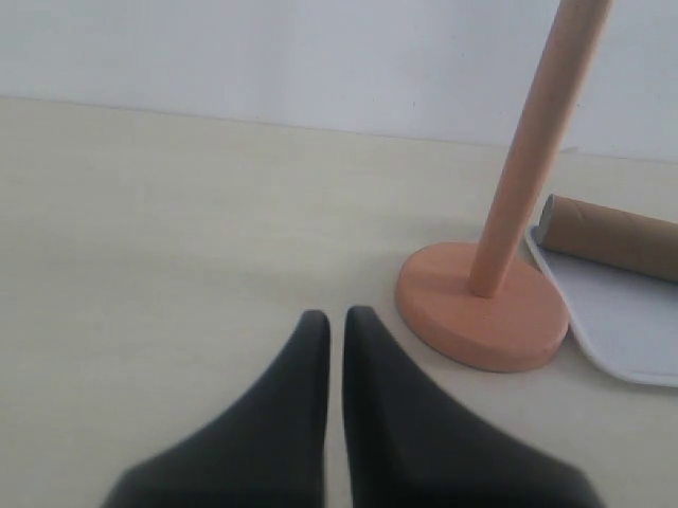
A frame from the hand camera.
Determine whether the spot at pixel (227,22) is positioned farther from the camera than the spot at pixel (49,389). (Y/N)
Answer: Y
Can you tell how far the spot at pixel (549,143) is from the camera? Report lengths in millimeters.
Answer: 311 millimeters
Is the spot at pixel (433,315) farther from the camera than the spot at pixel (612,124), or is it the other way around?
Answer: The spot at pixel (612,124)
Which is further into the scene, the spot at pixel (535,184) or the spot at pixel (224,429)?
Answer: The spot at pixel (535,184)
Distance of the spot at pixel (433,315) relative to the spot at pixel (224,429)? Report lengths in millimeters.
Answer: 316 millimeters
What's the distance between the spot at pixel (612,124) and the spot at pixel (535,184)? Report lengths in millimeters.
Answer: 446 millimeters
